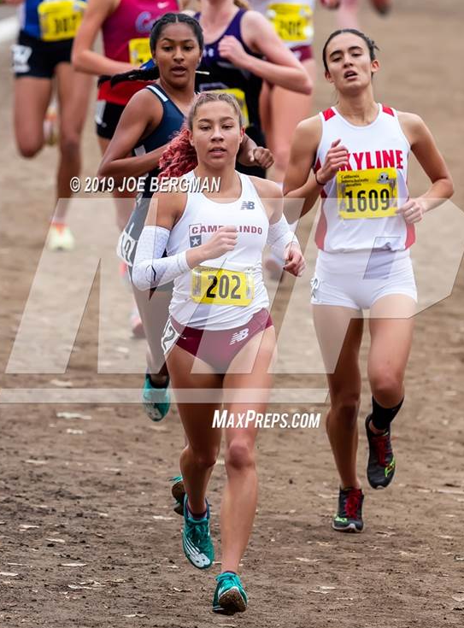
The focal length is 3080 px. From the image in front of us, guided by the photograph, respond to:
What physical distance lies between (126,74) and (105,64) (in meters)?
3.08

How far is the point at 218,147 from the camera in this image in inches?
473

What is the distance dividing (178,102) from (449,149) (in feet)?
67.5

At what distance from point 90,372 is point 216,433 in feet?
24.6

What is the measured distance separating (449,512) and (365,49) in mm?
2717

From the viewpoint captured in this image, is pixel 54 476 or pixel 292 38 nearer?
pixel 54 476

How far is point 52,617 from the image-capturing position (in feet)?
38.2

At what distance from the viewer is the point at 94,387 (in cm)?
1909

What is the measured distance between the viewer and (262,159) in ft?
42.7

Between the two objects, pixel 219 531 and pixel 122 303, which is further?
pixel 122 303

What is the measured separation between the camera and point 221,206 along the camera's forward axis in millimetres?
12102

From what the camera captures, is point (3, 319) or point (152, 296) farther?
point (3, 319)

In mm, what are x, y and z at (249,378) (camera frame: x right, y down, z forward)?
(70, 253, 11969)

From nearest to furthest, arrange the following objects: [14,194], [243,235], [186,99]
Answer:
[243,235] → [186,99] → [14,194]

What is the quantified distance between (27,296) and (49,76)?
163cm

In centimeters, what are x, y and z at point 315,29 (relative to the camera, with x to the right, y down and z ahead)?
(133, -452, 4891)

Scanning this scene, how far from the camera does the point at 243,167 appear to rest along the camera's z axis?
1541 centimetres

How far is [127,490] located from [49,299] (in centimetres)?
728

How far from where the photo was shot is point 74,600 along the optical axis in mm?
12125

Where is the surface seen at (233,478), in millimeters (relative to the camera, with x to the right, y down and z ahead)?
(7, 633, 11812)

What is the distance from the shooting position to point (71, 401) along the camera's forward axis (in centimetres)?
1855

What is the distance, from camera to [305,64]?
22453 mm

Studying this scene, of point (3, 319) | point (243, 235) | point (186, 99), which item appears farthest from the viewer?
point (3, 319)
